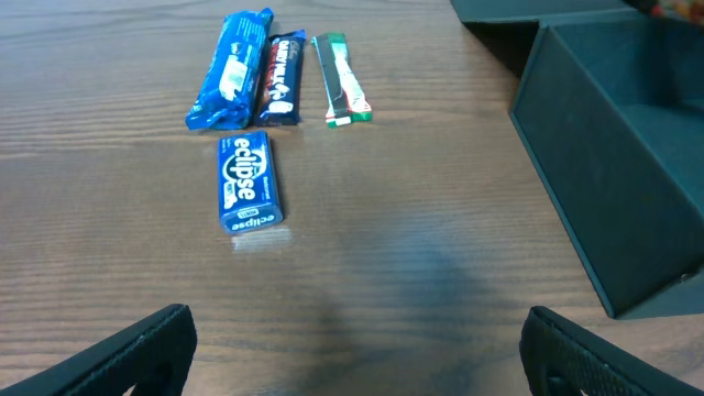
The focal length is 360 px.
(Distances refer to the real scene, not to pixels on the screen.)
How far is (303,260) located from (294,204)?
46 millimetres

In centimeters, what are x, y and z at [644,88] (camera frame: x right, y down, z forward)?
(23.8, -9.1, 29.0)

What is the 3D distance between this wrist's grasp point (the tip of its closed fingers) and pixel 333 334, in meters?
0.12

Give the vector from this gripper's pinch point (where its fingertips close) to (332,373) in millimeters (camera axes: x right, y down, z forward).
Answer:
(-11, 60, 96)

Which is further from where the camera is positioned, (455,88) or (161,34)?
(161,34)

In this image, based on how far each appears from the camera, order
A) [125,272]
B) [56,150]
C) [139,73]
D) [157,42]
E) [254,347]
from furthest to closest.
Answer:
1. [157,42]
2. [139,73]
3. [56,150]
4. [125,272]
5. [254,347]

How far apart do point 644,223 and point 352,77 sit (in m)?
0.24

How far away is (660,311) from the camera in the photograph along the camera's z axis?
0.19 m

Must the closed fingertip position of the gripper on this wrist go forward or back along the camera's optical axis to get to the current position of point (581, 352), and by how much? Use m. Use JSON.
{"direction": "back", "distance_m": 0.026}

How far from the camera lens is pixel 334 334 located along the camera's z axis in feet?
0.67

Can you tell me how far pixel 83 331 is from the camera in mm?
211

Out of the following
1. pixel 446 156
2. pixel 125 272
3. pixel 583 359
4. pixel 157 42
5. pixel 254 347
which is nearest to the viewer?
pixel 583 359

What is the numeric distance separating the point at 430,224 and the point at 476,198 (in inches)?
1.64

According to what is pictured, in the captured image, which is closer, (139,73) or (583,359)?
(583,359)

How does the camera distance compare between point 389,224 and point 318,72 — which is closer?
point 389,224

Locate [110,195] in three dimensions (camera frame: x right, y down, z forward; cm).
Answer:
(-19.0, -0.3, 27.5)

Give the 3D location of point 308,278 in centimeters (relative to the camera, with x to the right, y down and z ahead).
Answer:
(-2.9, 5.0, 22.5)

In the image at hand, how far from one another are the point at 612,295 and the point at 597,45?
17.6 cm

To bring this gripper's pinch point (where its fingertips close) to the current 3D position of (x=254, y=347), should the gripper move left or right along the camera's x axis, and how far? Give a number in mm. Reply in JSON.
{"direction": "left", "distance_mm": 56}

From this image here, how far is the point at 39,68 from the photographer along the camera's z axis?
1.287ft

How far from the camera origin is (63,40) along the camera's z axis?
16.85 inches

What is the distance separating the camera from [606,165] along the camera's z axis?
0.20m

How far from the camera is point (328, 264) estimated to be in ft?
0.76

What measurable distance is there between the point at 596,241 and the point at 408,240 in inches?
4.45

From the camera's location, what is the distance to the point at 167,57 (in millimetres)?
392

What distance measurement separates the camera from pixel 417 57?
0.37m

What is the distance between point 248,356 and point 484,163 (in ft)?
0.69
